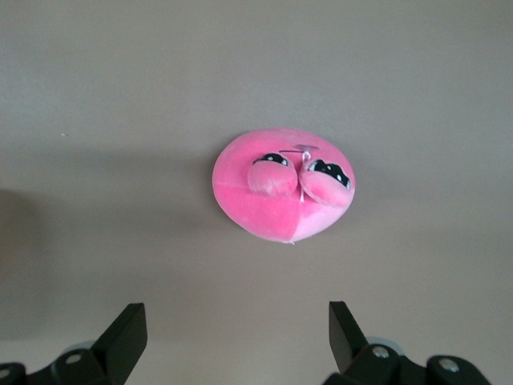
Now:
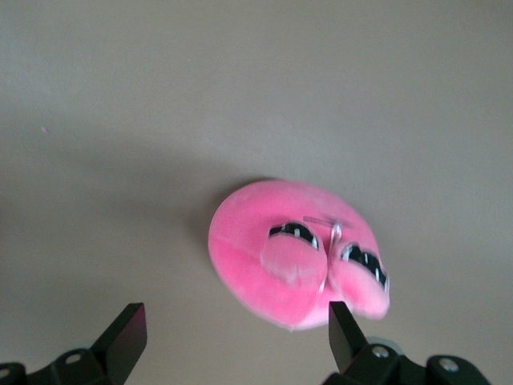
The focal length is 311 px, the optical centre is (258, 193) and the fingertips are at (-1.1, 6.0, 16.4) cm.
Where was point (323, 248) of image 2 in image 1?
[293, 166]
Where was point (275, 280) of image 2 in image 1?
[262, 199]
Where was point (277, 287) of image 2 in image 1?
[268, 206]
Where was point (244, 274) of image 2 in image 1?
[243, 205]
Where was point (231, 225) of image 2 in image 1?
[226, 171]
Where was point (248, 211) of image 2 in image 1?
[236, 157]
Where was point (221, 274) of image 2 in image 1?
[228, 212]
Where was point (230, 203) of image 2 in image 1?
[223, 155]
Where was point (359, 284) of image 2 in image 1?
[323, 185]
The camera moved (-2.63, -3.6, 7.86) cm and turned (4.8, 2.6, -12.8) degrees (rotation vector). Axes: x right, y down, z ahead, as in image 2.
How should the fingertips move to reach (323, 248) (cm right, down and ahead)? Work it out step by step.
Same point in image 1: (293, 166)
Lens distortion: small
With the camera's turn undone = (293, 166) rotated by (-4.8, -2.6, 12.8) degrees = (281, 199)
Shift in y = 199 - 248 = -49 px
Pixels from centre = 199 - 193 = 6 px
Depth = (focal length * move down - pixels from centre * move ahead) / shift = (311 * (-3.6) - 6 * 7.86) / (-49) = (-1119.6 - 47.16) / (-49) = -1166.76 / (-49) = 23.8 cm
Right of the camera = (x - centre x) * depth / focal length = (323 - 258) * 23.8 / 311 = 5.0 cm
Down from the camera = (y - centre y) * depth / focal length = (248 - 193) * 23.8 / 311 = 4.2 cm
Offset = (right, down, depth) - fingertips = (5.0, 4.2, 23.8) - (-1.1, 6.0, 16.4) = (6.1, -1.8, 7.4) cm
Is that point where the fingertips would close? no
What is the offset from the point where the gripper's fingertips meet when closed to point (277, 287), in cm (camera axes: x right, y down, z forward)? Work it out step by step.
Same point in image 1: (268, 206)
Lens distortion: small
With the camera's turn undone = (268, 206) rotated by (-4.8, -2.6, 12.8) degrees = (248, 232)
Shift in y = 232 - 287 = -55 px
Pixels from centre = 232 - 193 = 39 px
Depth = (focal length * move down - pixels from centre * move ahead) / shift = (311 * (-3.6) - 39 * 7.86) / (-55) = (-1119.6 - 306.54) / (-55) = -1426.14 / (-55) = 25.9 cm
Right of the camera = (x - centre x) * depth / focal length = (277 - 258) * 25.9 / 311 = 1.6 cm
Down from the camera = (y - centre y) * depth / focal length = (287 - 193) * 25.9 / 311 = 7.8 cm
Offset = (right, down, depth) - fingertips = (1.6, 7.8, 25.9) - (-1.1, 6.0, 16.4) = (2.7, 1.8, 9.5) cm
Is that point where the fingertips would close? no
